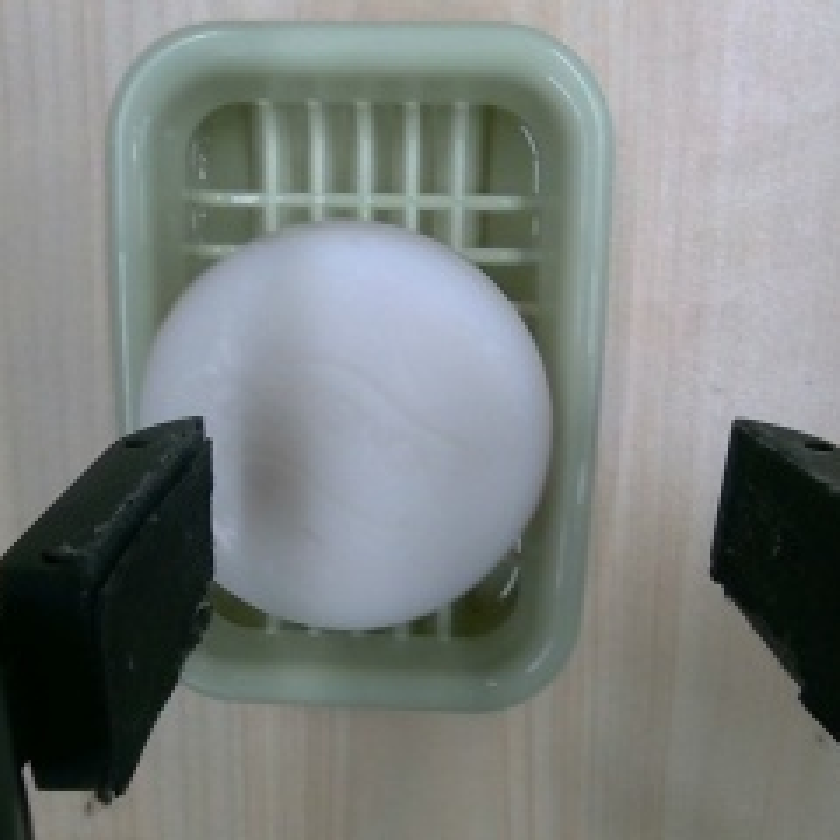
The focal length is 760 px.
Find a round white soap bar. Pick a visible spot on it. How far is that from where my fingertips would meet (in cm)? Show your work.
Where the fingertips would meet: pixel (464, 470), depth ~ 11.4 cm
Round white soap bar: pixel (344, 351), depth ~ 11.0 cm
Forward = object depth - fingertip depth = 11.0 - 11.4 = -0.4 cm
Right of the fingertips ~ -1.7 cm
Down from the fingertips ~ -1.7 cm
Distance = sqrt(forward**2 + right**2 + down**2) = sqrt((-0.4)**2 + (-1.7)**2 + (-1.7)**2) = 2.4 cm
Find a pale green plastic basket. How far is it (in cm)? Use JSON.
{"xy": [428, 127], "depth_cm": 13.9}
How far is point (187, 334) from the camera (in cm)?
11.3
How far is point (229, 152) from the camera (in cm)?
14.0
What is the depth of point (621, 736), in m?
0.180
